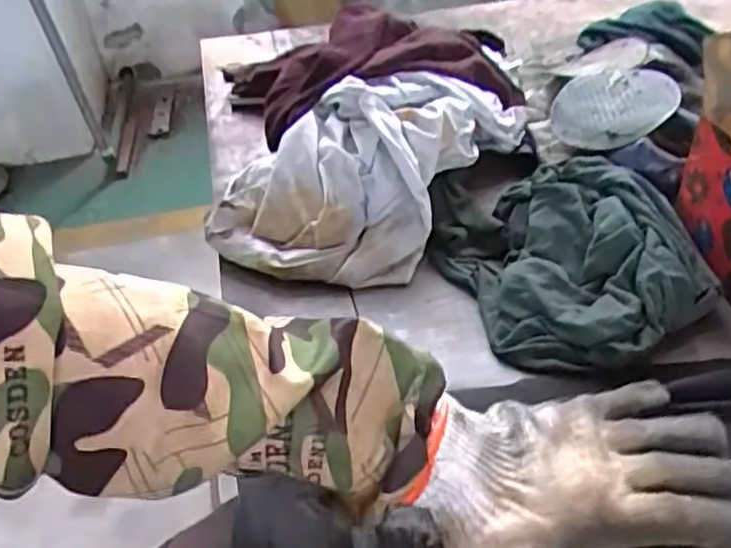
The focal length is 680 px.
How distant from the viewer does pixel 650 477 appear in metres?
0.370

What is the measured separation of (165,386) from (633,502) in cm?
24.4

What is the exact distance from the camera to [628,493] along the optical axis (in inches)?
14.00

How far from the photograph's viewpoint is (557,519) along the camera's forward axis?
0.333 meters

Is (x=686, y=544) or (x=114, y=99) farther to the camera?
(x=114, y=99)

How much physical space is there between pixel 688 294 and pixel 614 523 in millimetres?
228

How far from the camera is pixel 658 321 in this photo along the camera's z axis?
1.563 feet

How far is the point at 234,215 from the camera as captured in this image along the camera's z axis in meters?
0.596

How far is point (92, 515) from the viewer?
1.146 meters

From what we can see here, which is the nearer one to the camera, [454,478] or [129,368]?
[129,368]

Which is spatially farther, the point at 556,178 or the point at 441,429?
the point at 556,178

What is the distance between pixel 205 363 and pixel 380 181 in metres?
0.332

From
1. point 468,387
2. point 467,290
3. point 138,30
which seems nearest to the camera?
point 468,387

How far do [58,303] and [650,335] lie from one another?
385mm

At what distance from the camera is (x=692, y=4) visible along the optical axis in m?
1.021

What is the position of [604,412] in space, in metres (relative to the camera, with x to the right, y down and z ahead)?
(0.143, 0.083, 0.404)

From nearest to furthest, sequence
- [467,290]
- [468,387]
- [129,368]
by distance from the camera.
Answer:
[129,368]
[468,387]
[467,290]

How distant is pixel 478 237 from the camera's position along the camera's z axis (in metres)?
0.592

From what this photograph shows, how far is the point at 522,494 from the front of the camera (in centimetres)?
34.0

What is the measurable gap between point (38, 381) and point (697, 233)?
509mm

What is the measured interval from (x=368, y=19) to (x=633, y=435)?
1.582 ft

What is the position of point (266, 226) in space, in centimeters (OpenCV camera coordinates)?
(-8.6, -4.1, 59.2)

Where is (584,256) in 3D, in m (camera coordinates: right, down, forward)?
(0.172, -0.014, 0.530)
